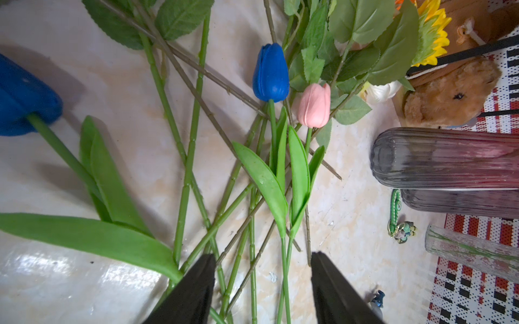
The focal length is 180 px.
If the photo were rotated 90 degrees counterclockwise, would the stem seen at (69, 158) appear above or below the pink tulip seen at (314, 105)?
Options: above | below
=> below
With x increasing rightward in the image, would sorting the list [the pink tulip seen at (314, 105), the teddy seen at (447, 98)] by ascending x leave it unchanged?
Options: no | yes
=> yes
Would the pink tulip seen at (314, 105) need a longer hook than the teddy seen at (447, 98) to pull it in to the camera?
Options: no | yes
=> no
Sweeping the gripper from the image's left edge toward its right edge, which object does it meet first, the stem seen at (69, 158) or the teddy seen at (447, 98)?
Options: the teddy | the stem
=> the stem
